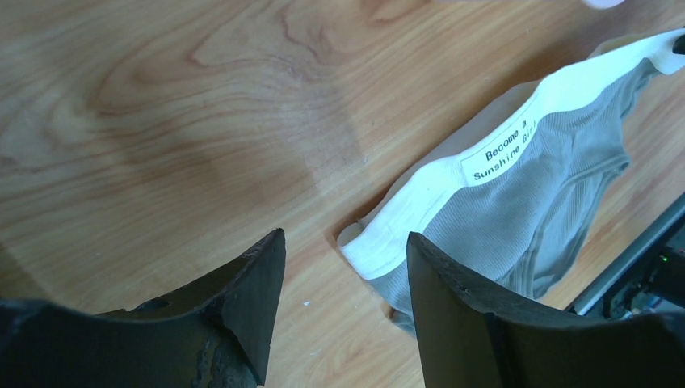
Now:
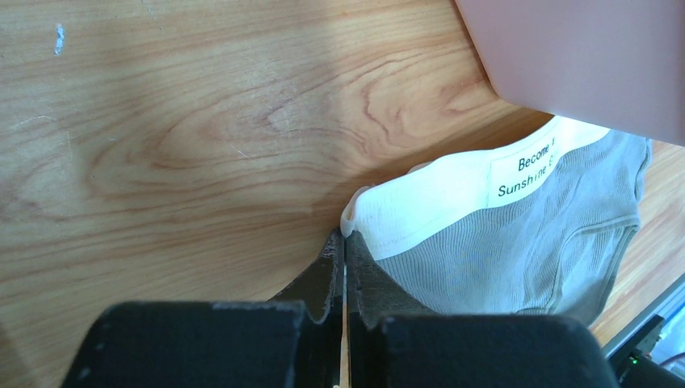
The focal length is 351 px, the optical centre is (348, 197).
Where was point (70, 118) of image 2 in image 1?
[15, 81]
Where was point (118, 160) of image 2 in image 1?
[68, 113]
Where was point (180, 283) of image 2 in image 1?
[155, 215]
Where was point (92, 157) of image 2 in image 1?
[45, 113]
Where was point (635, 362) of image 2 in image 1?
[665, 259]
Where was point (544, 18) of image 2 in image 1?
out of view
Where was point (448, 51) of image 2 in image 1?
out of view
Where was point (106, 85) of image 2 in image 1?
[36, 48]
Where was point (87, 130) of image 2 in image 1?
[33, 90]
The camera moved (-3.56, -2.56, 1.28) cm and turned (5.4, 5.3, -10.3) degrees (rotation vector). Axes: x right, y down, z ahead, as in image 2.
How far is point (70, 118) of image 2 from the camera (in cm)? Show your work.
Match in image 1: (15, 81)
Lens distortion: small
With the camera's turn undone = (15, 81) rotated by (-5.4, -5.3, 10.3) degrees = (-13, 44)
Parallax in x = -13 − 70 = -83 px
Pixels from centre = -13 − 348 = -361 px
Depth = (focal length × move right − pixels from centre × move ahead) / parallax = (351 × (-3.56) − (-361) × 1.28) / (-83) = (-1249.56 − (-462.08)) / (-83) = -787.48 / (-83) = 9.5 cm
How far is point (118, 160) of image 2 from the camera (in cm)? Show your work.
Match in image 1: (68, 113)
Lens distortion: small
With the camera's turn undone = (68, 113) rotated by (-5.4, -5.3, 10.3) degrees = (37, 88)
Parallax in x = 37 − 118 = -81 px
Pixels from centre = 37 − 348 = -311 px
Depth = (focal length × move right − pixels from centre × move ahead) / parallax = (351 × (-3.56) − (-311) × 1.28) / (-81) = (-1249.56 − (-398.08)) / (-81) = -851.48 / (-81) = 10.5 cm
